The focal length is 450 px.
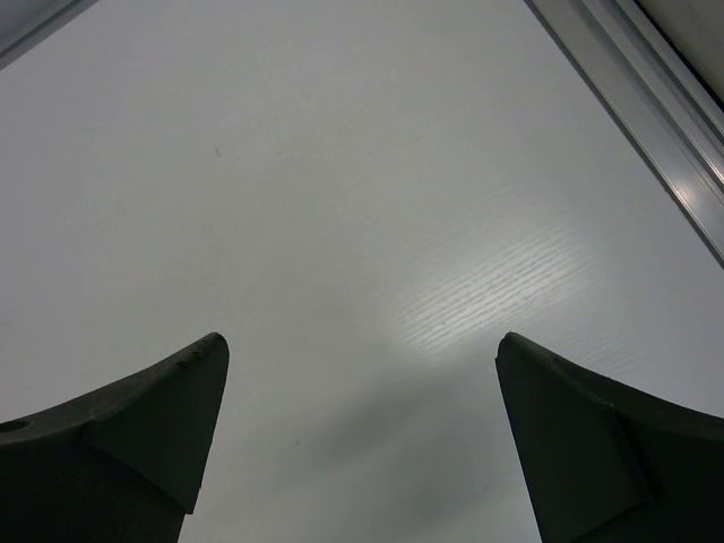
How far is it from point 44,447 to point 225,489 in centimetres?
31.2

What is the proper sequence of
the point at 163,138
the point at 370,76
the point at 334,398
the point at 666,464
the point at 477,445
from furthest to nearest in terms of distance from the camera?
the point at 163,138 → the point at 370,76 → the point at 334,398 → the point at 477,445 → the point at 666,464

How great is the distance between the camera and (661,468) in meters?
0.067

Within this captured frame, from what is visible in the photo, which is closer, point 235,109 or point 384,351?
point 384,351

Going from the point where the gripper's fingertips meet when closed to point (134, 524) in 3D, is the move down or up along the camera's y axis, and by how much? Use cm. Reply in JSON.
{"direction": "down", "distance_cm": 2.7}

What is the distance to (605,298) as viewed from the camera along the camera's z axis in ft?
0.979

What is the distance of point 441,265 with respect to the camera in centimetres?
32.5

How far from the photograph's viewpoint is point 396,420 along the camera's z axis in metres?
0.317

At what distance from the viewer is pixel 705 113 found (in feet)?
1.001

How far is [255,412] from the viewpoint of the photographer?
34.0 centimetres

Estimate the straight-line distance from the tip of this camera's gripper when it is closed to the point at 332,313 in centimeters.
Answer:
19.1

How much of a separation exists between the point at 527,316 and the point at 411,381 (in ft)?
0.307

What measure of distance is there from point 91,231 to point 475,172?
0.336m

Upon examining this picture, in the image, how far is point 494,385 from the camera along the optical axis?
1.003 feet

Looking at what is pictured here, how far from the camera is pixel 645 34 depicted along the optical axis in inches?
12.59

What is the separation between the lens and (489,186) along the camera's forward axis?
325 mm

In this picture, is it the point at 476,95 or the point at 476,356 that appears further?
the point at 476,95

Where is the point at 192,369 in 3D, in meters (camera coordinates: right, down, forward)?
(-0.047, 0.025, 0.118)

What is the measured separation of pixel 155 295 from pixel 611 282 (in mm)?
351

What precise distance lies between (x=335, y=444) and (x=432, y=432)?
7.1cm

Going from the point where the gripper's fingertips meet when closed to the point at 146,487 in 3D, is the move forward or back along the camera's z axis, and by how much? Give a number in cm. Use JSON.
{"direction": "back", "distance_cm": 5.5}

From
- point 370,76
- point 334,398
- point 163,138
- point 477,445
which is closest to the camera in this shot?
point 477,445

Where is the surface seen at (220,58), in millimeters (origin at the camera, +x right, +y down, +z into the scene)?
(-130, -191, 389)

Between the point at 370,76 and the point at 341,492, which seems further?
the point at 370,76

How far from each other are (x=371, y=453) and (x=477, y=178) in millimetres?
214

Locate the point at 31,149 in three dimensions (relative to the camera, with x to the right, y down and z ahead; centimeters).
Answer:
(-32.3, -12.0, 42.2)

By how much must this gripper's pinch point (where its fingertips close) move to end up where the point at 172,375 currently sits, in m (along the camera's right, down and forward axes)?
(-0.045, 0.001, -0.042)
